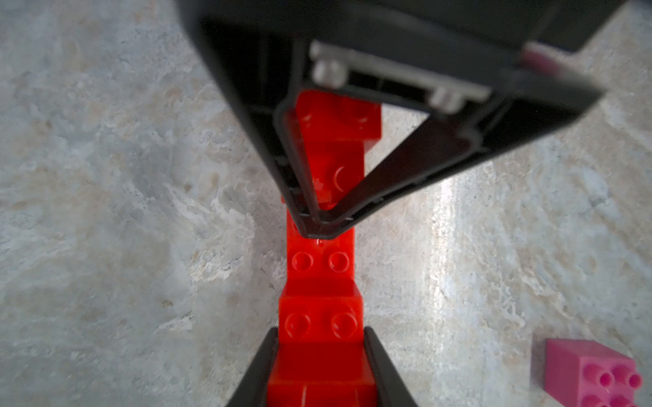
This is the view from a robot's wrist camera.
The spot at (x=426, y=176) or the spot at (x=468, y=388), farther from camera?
the spot at (x=468, y=388)

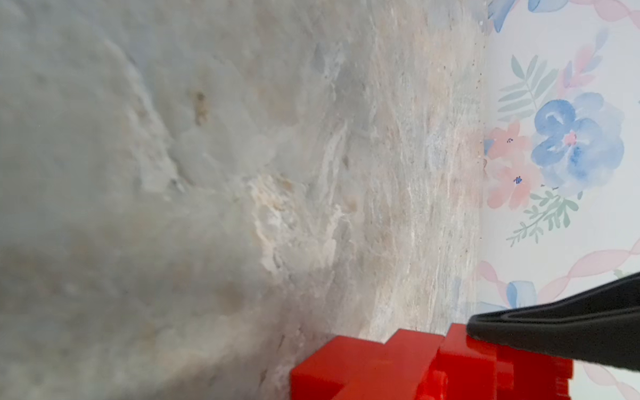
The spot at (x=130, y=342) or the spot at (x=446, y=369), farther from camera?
the spot at (x=446, y=369)

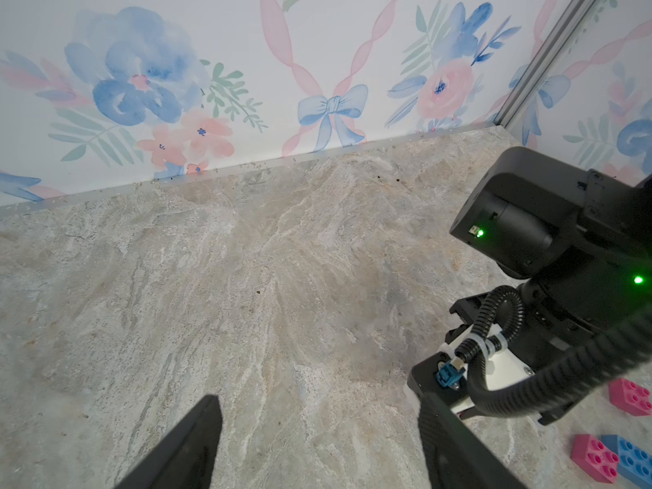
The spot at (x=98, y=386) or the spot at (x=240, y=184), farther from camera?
the spot at (x=240, y=184)

